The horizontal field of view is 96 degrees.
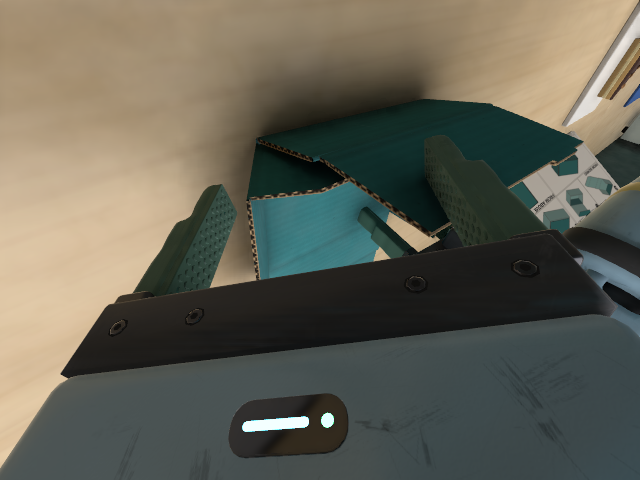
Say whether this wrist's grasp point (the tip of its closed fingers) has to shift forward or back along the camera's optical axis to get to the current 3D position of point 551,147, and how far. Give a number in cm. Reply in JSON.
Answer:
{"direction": "forward", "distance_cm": 3.7}

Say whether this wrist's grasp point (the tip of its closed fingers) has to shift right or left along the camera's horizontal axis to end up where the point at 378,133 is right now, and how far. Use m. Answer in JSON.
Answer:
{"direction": "right", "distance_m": 0.036}

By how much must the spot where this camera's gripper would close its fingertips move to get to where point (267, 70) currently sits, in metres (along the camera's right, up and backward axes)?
(-0.034, 0.074, -0.030)

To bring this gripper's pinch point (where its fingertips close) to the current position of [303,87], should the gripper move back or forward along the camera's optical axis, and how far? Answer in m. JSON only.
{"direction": "forward", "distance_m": 0.052}

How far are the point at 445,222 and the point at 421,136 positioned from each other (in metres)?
0.083

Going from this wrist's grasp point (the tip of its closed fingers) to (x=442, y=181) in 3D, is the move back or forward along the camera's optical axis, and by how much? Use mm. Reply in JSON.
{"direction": "back", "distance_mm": 31}

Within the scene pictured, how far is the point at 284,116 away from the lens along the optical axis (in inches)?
8.10

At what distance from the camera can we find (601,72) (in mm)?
564

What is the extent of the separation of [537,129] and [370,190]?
0.526 ft

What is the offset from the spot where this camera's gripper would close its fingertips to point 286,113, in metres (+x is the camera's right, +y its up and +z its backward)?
(-0.025, 0.059, -0.056)

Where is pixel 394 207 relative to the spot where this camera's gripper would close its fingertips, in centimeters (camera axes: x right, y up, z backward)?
(3.2, -1.7, 2.2)

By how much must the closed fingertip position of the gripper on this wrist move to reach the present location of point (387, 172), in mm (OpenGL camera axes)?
(33, 3, 3)

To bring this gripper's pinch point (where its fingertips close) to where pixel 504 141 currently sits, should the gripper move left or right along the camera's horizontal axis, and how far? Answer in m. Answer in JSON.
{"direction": "right", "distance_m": 0.118}

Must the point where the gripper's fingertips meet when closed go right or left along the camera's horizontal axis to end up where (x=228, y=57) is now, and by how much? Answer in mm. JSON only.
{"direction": "left", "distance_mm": 53}

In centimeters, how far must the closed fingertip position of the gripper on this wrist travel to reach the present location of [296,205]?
11.7

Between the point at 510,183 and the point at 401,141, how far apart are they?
63mm

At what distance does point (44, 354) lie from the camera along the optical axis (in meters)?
0.201

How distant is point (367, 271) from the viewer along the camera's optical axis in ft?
0.214

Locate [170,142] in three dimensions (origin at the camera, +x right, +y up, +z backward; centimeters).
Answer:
(-8.8, 5.7, -17.0)

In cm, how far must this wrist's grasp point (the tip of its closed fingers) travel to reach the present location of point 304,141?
4.5
